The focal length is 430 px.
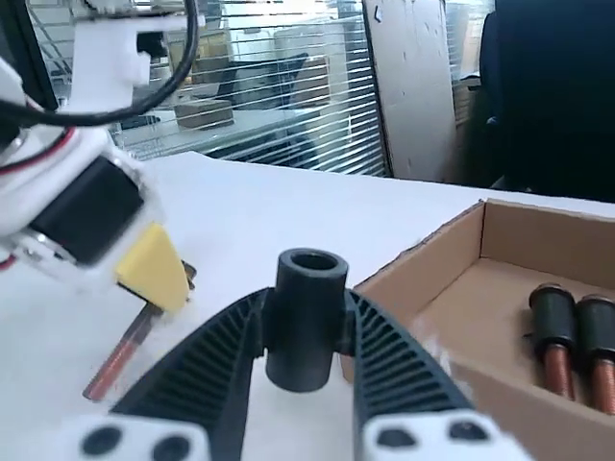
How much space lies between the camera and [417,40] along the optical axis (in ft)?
4.262

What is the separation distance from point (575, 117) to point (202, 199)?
19.38 inches

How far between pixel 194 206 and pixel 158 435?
417 millimetres

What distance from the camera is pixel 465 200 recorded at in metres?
0.396

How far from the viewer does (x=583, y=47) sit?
1.744ft

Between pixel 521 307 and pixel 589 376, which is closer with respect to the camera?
pixel 589 376

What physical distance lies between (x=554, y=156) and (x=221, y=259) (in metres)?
0.515

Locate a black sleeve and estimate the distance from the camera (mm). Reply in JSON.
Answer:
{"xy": [309, 330], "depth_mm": 113}

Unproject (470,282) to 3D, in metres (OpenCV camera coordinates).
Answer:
(0.093, 0.032, 0.266)

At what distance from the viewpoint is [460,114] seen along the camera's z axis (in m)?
1.575

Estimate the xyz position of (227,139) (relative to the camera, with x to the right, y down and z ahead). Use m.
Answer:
(-0.201, -0.202, 0.960)

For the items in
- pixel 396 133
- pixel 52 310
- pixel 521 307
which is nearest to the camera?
pixel 521 307

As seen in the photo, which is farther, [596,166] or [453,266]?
[596,166]

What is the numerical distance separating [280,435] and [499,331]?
121 millimetres

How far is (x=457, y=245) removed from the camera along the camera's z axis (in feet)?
0.911

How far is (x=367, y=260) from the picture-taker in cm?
31.2

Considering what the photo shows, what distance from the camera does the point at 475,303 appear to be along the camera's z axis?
0.812 feet

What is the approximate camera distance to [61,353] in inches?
10.06
